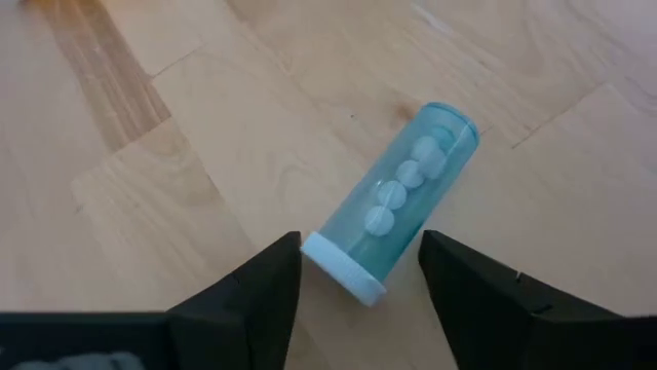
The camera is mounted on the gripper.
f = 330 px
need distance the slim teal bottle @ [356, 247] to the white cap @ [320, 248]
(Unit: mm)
10mm
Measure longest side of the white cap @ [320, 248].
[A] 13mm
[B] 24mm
B
